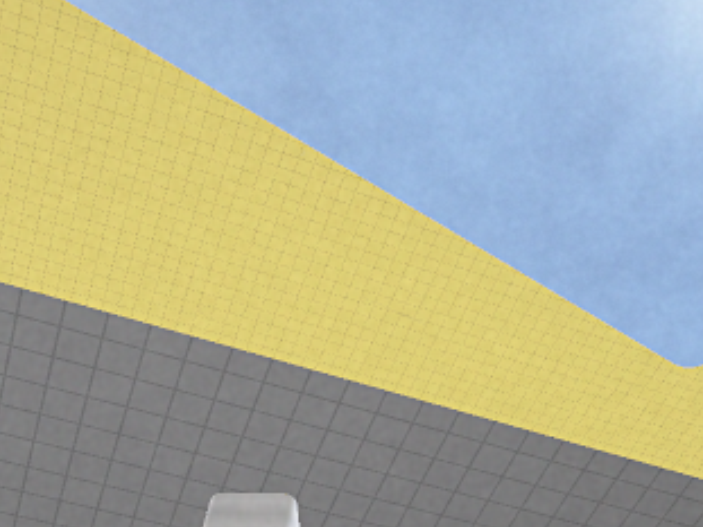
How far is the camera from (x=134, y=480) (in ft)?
5.30

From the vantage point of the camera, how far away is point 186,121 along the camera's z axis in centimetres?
48.5

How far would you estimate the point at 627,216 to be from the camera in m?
0.50

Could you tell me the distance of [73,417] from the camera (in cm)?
154.4

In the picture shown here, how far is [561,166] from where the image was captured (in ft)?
1.58

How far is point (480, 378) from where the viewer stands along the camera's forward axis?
566 mm

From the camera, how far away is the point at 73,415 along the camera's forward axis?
60.67 inches
